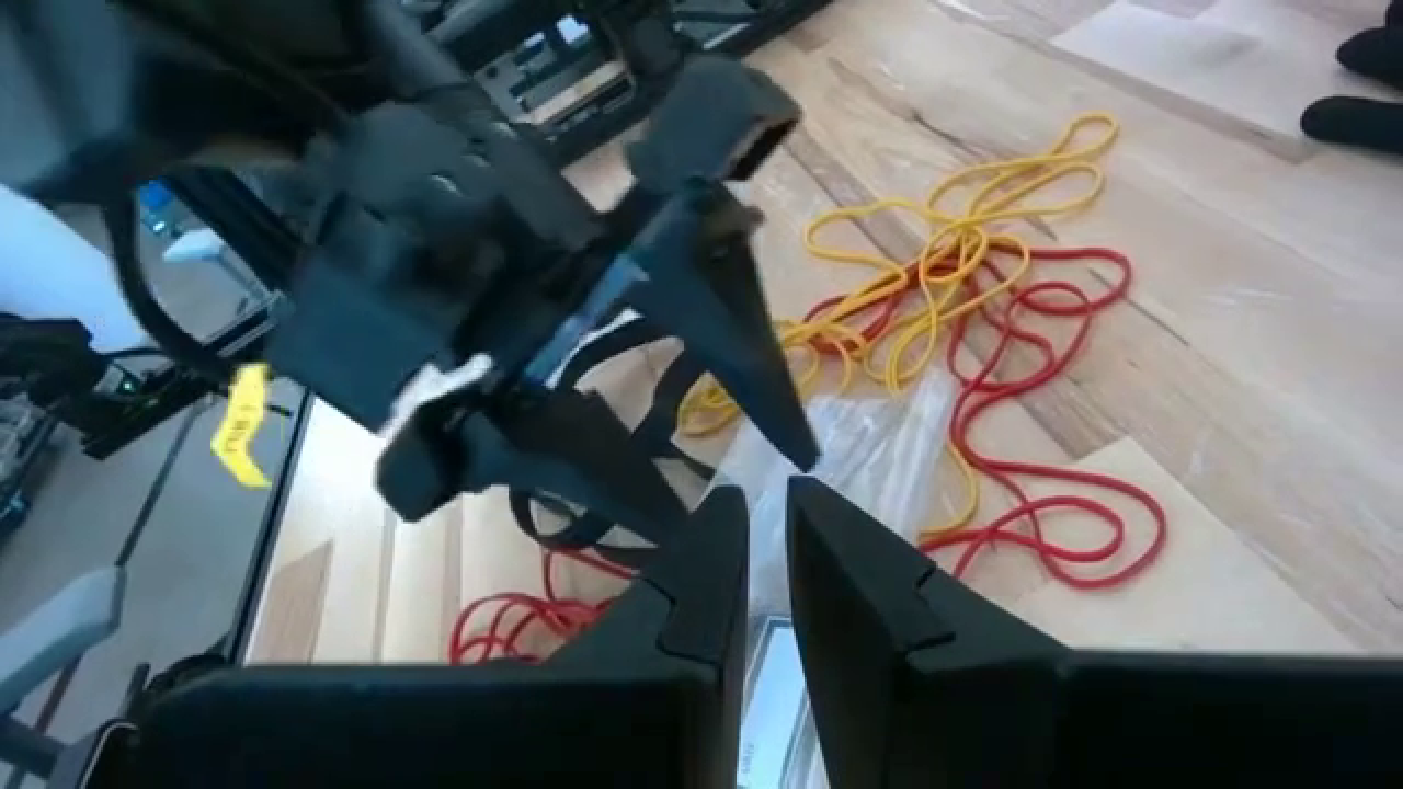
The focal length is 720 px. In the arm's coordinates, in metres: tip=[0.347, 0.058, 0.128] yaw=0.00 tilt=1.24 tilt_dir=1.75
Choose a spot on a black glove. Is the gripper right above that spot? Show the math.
Black glove: at (1351, 121)
Spot straight below the gripper: below the image
Gap right in the image ≈ 0.198 m
Gap up in the image ≈ 0.193 m
Image right, in the arm's axes = (cos(yaw), sin(yaw)) = (cos(0.00), sin(0.00)) = (1.000, 0.000)
Image up, in the arm's axes = (-sin(yaw), cos(yaw)) = (0.000, 1.000)
Move = gap right * image right + gap up * image up = 0.198 * (1.000, 0.000) + 0.193 * (0.000, 1.000) = (0.198, 0.193) m
New position = tip + move = (0.347, 0.058) + (0.198, 0.193) = (0.545, 0.251) m
Length of the move = sqrt(0.198^2 + 0.193^2) = 0.277 m
Lined up (within 0.02 m)? 0.277 >= 0.02, so no
